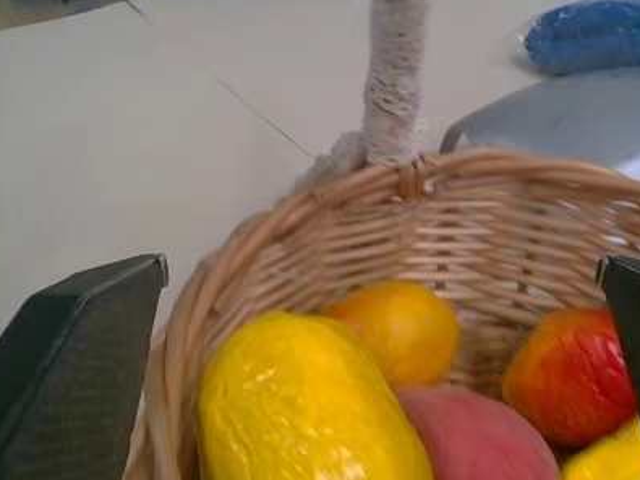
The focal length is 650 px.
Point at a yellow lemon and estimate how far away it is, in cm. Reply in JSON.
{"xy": [316, 462], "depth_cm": 14.3}
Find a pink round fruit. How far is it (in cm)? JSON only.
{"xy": [496, 472], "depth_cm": 16.9}
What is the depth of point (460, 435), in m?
0.175
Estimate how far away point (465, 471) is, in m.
0.167
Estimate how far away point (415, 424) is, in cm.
17.7
